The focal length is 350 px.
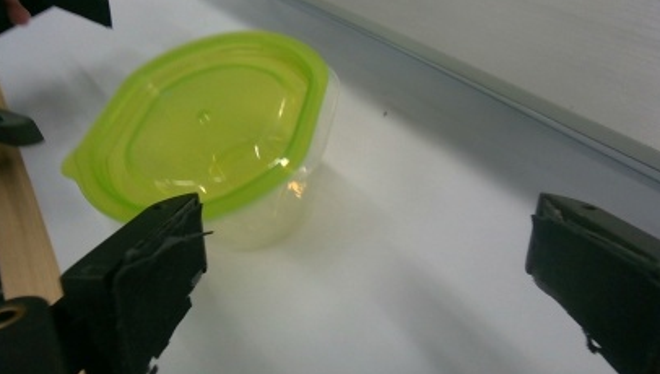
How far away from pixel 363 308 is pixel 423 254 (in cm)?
3.6

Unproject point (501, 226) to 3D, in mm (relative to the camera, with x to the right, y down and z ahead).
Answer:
(78, 18, 159)

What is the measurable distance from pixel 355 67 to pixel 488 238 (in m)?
0.139

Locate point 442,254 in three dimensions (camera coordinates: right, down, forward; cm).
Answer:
(5.1, 3.0, 15.8)

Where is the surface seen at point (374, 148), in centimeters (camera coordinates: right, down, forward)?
(2.5, -2.1, 19.6)

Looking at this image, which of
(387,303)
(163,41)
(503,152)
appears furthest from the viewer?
(163,41)

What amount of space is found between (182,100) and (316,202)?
8.1cm

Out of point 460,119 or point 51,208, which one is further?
point 51,208

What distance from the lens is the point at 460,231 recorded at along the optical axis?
0.162 m

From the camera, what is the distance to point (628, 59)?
0.174 metres

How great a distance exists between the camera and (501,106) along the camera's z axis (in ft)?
0.636

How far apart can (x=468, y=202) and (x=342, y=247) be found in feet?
0.212

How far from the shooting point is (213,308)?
0.546 ft

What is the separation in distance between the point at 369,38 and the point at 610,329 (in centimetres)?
22.5

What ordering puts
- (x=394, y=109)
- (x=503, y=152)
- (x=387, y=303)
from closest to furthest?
(x=387, y=303)
(x=503, y=152)
(x=394, y=109)

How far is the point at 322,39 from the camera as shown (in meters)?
0.257

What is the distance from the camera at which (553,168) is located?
16.9 cm

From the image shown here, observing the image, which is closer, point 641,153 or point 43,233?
point 641,153

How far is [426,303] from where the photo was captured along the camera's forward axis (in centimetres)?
14.9

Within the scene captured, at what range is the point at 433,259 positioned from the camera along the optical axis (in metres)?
0.158

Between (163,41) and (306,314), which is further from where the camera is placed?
(163,41)

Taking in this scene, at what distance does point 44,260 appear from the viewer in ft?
0.723

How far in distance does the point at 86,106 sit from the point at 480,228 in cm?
28.9
